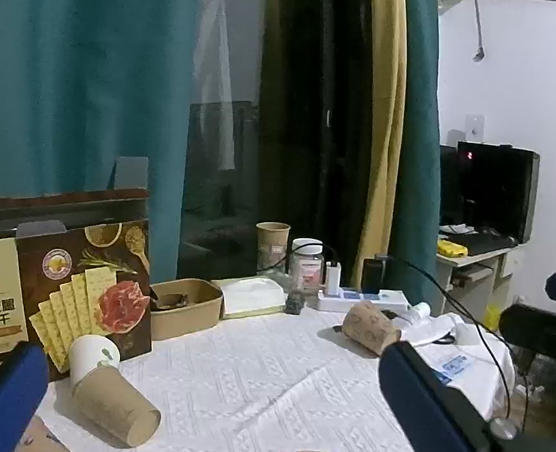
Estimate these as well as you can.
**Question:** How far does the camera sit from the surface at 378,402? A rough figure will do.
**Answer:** approximately 0.50 m

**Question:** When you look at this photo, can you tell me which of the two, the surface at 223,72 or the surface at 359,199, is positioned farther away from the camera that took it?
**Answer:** the surface at 223,72

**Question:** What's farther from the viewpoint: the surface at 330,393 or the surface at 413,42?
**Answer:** the surface at 413,42

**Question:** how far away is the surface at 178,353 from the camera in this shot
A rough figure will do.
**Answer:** approximately 0.59 m

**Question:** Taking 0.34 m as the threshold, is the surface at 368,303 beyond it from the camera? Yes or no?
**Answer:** yes

